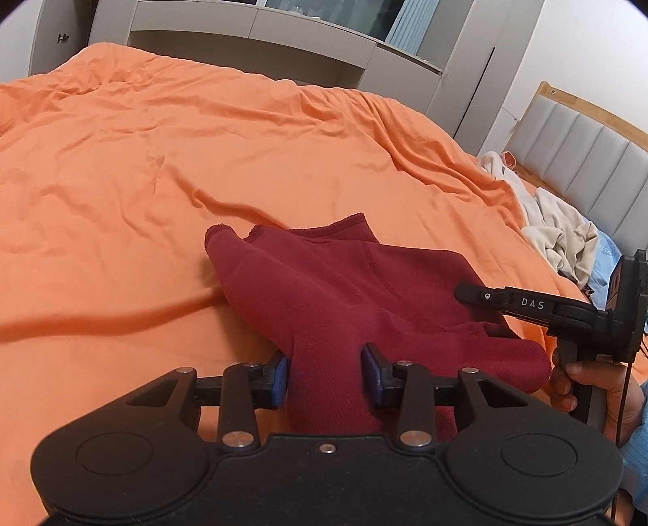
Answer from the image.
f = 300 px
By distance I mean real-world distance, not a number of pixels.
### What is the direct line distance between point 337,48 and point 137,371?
Roughly 177.2 cm

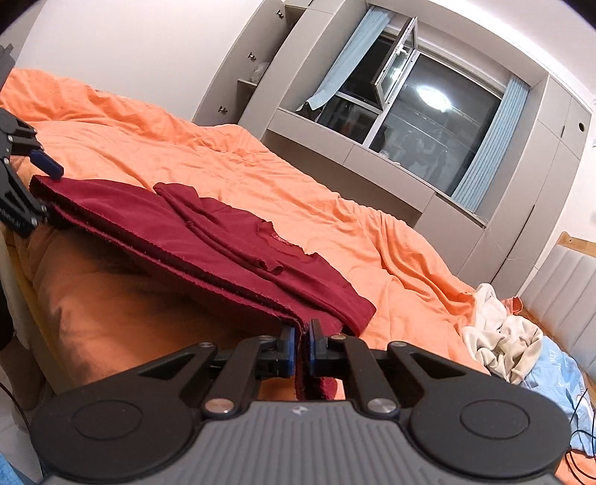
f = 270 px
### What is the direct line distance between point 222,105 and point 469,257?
Roughly 242.9 cm

